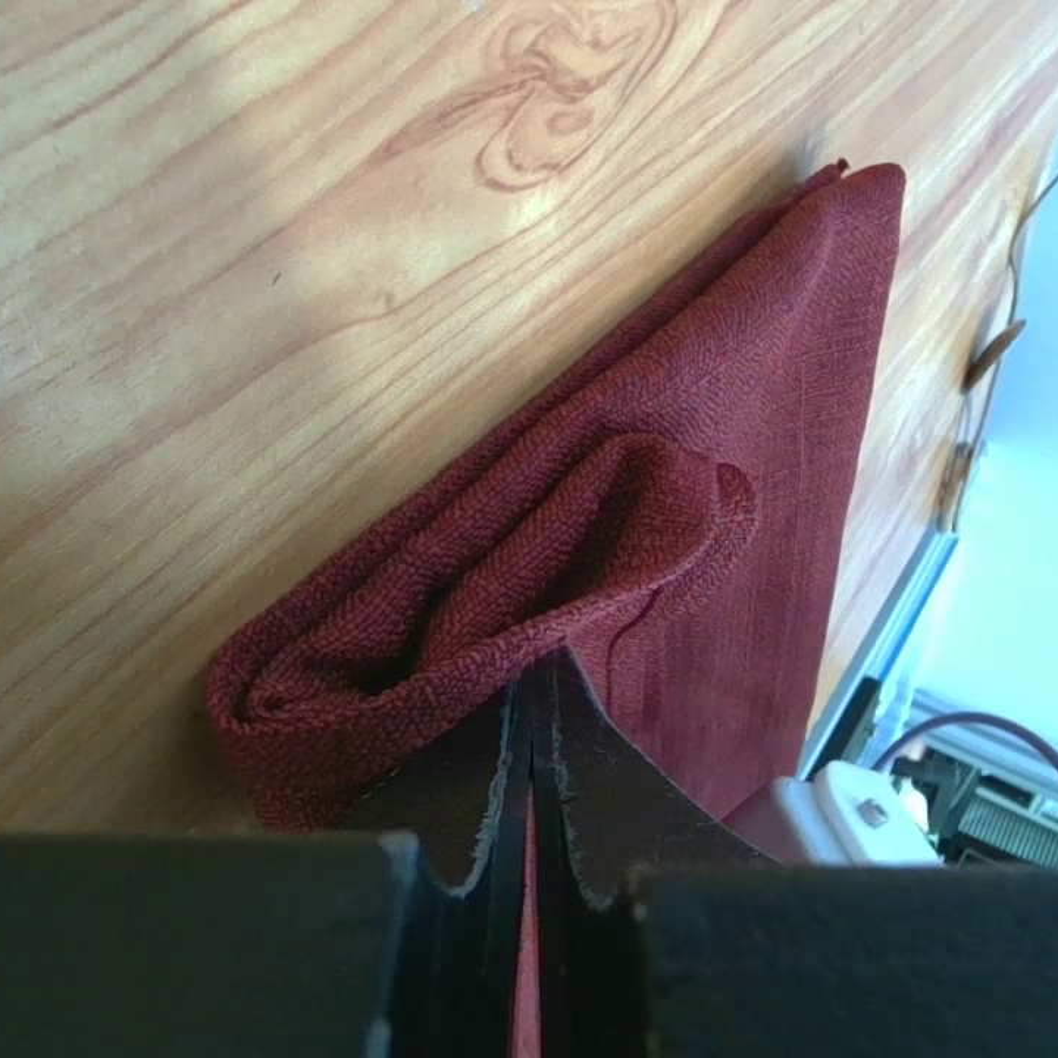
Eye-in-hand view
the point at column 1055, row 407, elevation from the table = 32 mm
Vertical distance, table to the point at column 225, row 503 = 0 mm
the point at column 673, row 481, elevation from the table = 19 mm
